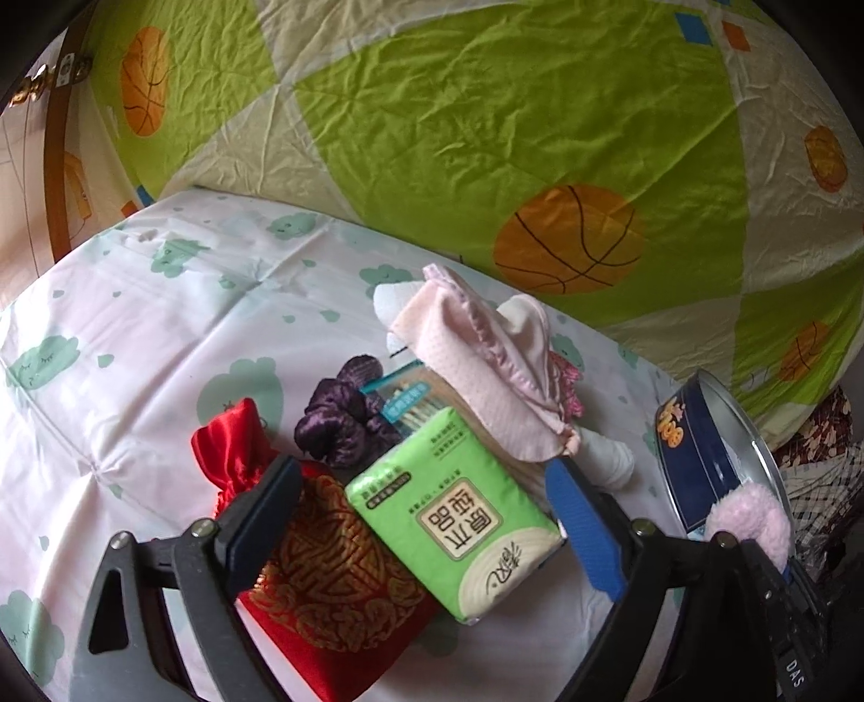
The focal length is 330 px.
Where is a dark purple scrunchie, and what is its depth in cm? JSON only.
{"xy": [343, 430], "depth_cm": 13.3}
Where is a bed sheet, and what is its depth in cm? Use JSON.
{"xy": [208, 301], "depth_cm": 18.4}
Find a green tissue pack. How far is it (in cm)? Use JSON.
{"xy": [439, 498], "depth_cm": 10.4}
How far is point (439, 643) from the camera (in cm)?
10.2
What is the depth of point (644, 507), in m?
0.198
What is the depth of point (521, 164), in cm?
23.5
